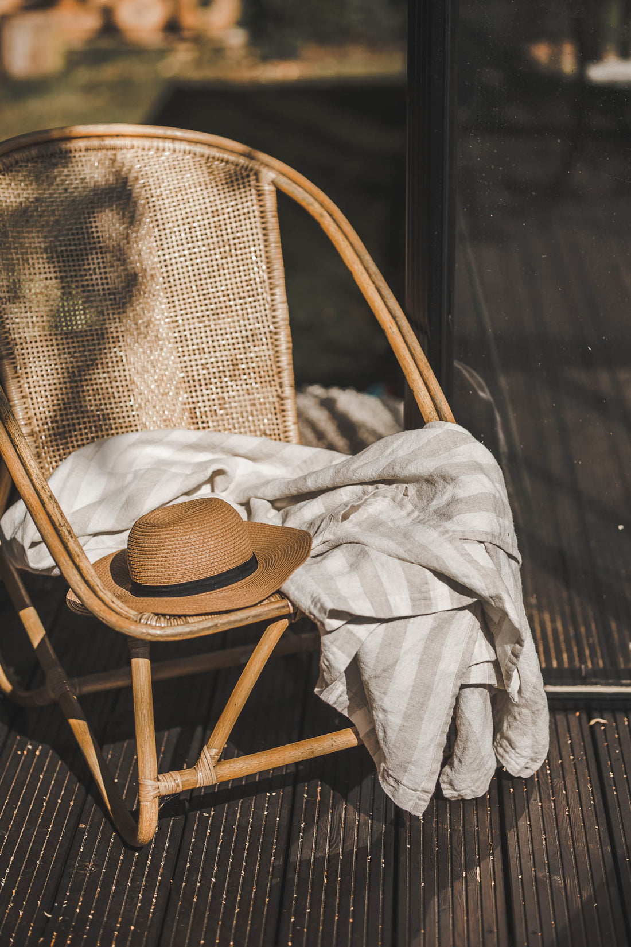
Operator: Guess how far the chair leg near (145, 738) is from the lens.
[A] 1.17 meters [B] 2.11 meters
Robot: [B]
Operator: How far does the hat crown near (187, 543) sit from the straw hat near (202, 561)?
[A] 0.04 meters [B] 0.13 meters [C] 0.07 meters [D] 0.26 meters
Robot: [A]
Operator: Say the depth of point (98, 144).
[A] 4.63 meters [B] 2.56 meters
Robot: [B]
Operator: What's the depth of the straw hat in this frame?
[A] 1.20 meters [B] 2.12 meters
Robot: [B]
